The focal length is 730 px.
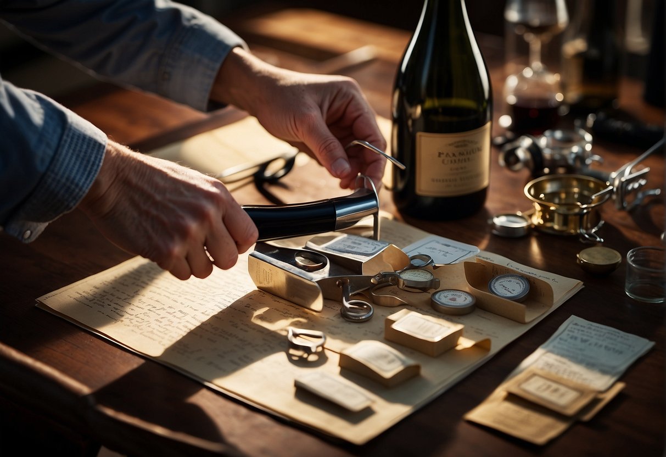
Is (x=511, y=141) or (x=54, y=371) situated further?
(x=511, y=141)

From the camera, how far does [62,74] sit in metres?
3.29

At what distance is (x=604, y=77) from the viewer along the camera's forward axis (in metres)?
1.43

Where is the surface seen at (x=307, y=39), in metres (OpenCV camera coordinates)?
(-0.07, -0.50, 1.94)

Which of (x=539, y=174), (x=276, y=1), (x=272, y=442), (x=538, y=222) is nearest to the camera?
(x=272, y=442)

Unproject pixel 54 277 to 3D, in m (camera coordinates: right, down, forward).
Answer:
(-0.35, 0.06, 0.92)

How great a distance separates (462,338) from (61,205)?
434 mm

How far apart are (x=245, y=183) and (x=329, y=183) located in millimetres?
136

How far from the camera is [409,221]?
104 centimetres

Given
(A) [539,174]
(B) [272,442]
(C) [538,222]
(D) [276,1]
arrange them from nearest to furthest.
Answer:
1. (B) [272,442]
2. (C) [538,222]
3. (A) [539,174]
4. (D) [276,1]

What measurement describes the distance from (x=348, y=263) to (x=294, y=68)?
38.8 inches

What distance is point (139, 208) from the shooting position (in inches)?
30.8

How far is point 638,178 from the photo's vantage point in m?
1.05

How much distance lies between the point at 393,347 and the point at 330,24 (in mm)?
1527

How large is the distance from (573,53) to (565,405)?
39.0 inches

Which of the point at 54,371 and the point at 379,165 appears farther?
the point at 379,165

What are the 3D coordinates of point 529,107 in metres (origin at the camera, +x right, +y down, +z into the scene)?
(0.35, -0.21, 1.30)

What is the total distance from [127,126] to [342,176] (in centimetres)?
60

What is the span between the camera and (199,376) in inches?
27.6

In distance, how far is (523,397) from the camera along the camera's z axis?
2.11 ft

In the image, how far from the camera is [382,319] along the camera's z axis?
2.57 feet

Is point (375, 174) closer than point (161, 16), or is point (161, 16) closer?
point (375, 174)

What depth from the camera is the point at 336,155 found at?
102cm
